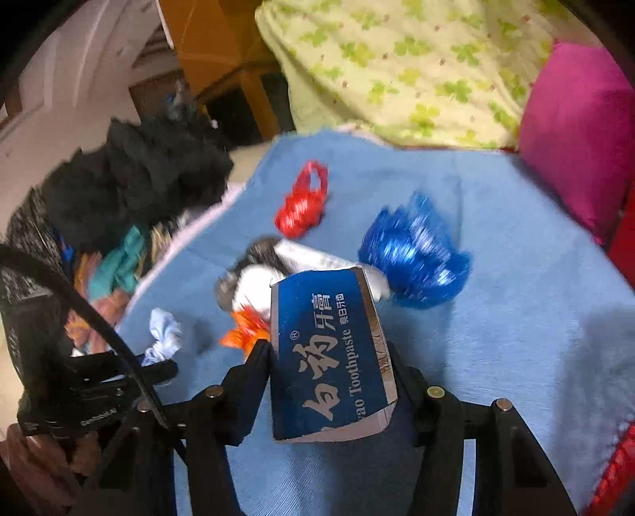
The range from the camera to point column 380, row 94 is 59.6cm.
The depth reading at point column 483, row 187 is 30.5cm.
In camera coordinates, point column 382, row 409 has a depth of 8.5cm.
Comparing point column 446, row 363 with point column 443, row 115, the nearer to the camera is point column 446, row 363.
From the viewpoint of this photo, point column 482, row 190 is 29.8cm away.
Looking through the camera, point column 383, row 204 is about 34.6cm away.
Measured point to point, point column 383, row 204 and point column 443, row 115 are 49.1cm apart.
